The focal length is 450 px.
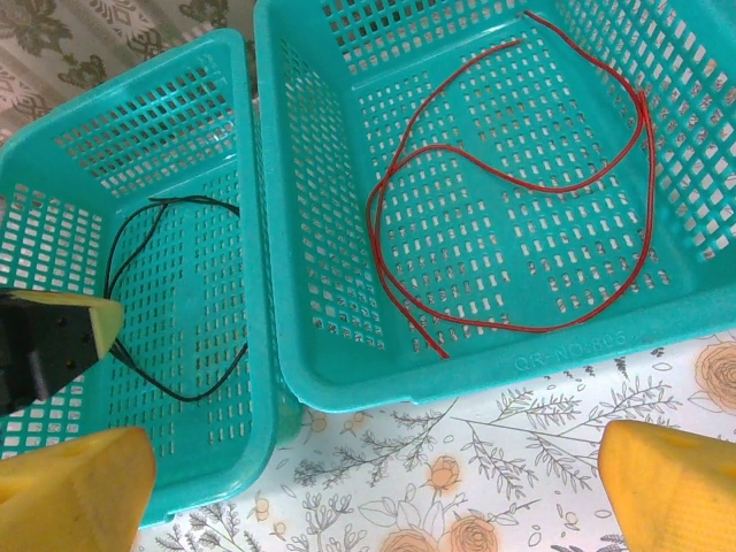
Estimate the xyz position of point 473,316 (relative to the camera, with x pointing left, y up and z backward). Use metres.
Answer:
(-0.070, -0.028, -0.308)

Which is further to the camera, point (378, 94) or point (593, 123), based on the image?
point (378, 94)

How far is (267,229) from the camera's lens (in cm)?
27.1

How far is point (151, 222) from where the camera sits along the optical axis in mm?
454

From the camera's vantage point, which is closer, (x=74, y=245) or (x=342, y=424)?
(x=342, y=424)

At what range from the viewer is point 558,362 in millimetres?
183

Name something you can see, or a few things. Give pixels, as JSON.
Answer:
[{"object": "red cable", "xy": [506, 184]}]

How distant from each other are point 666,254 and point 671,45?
122mm

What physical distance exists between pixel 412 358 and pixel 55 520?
0.255 m

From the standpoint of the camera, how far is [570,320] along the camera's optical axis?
0.933 feet

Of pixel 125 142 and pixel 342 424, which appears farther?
pixel 125 142

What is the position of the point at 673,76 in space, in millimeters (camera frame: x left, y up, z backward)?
(-174, 115, -256)

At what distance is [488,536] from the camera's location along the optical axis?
25.7 cm

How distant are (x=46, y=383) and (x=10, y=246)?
19.8 cm

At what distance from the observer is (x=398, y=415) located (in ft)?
0.987

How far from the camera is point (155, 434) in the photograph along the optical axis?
0.355m

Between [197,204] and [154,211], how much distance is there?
55 mm

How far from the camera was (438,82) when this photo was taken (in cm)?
39.8
